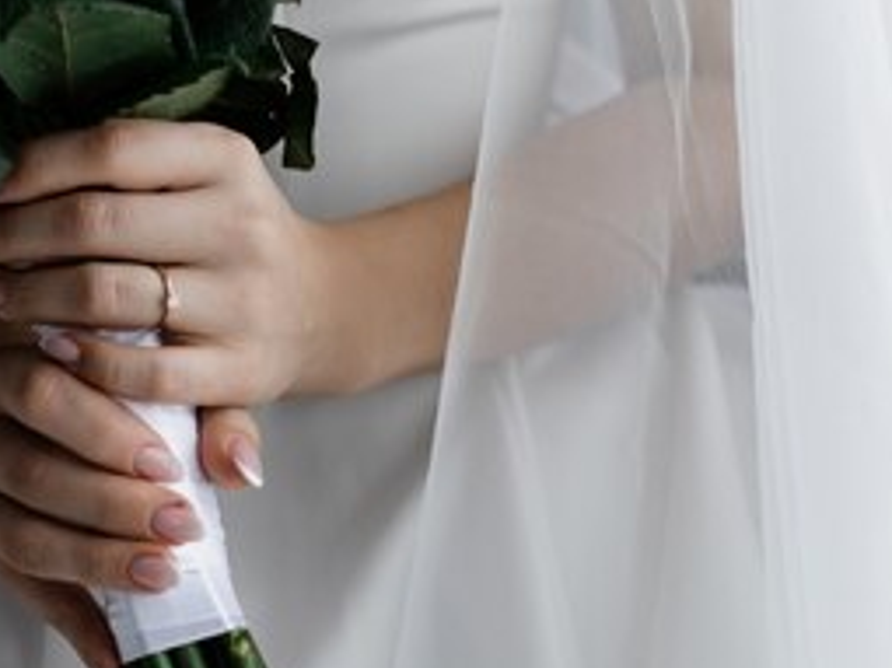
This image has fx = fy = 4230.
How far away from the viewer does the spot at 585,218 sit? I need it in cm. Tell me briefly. Somewhere near 118.6 cm.
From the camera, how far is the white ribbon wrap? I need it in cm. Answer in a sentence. Its depth is about 118.2 cm.
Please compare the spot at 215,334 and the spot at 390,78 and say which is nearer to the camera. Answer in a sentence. The spot at 215,334 is closer.
